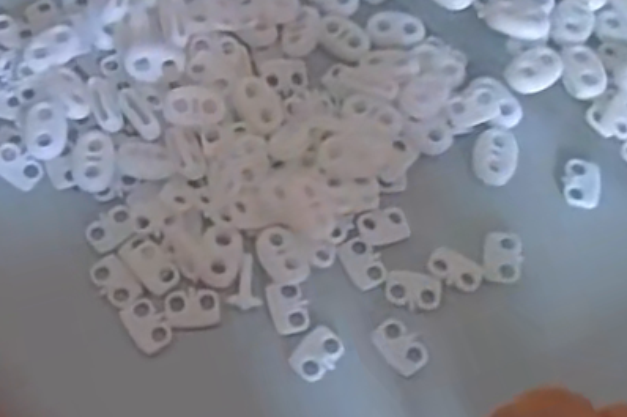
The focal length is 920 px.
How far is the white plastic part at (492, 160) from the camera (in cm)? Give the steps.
Opposite edges: (494, 126), (494, 186)
Actual size ≈ 2.2 cm
Size in pixels = 186 − 126 = 60 px
Depth = focal length × actual size ÷ size in pixels = 920 × 2.2 ÷ 60 = 33.7 cm
